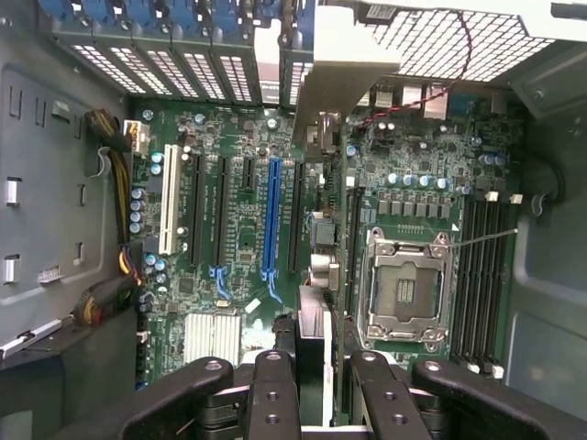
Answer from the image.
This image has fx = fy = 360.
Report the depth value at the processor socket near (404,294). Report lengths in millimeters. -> 300 mm.
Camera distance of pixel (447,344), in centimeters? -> 30.6 cm.
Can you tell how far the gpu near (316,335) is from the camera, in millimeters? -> 121 mm.
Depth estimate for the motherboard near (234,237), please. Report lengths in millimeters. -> 296 mm.
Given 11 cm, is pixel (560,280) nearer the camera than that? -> No.
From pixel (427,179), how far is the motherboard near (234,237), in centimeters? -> 16.4 cm.
